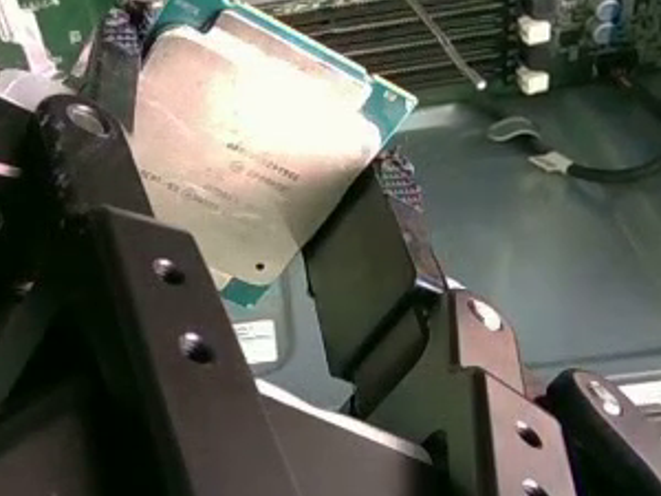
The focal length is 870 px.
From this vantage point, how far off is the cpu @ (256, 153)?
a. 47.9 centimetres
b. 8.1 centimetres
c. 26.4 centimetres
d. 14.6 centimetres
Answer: d.
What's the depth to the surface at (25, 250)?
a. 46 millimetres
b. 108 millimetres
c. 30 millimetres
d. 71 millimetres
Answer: b.
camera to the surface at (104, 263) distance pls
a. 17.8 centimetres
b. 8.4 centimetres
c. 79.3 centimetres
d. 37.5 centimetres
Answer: b.
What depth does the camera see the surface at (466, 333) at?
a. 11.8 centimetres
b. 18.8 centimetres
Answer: a.
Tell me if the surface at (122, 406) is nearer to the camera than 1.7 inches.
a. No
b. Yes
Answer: a.
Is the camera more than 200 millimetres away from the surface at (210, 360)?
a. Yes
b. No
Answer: b.
